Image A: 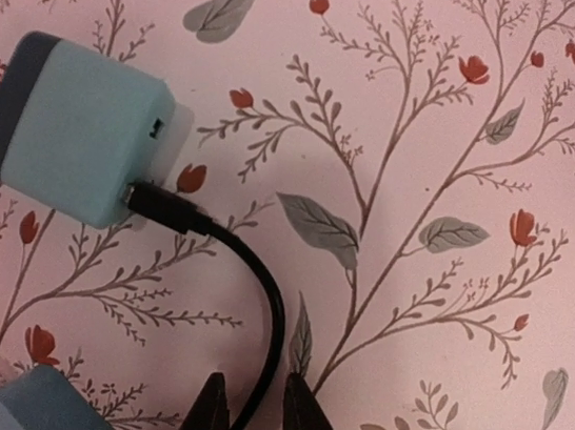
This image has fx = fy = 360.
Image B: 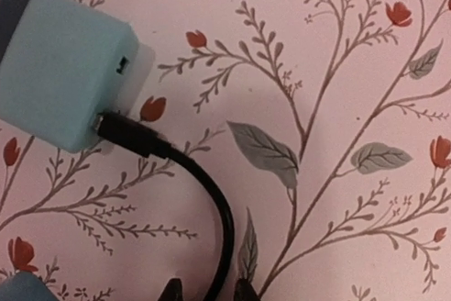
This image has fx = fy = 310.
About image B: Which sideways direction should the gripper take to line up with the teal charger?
Left.
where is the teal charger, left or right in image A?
Left.
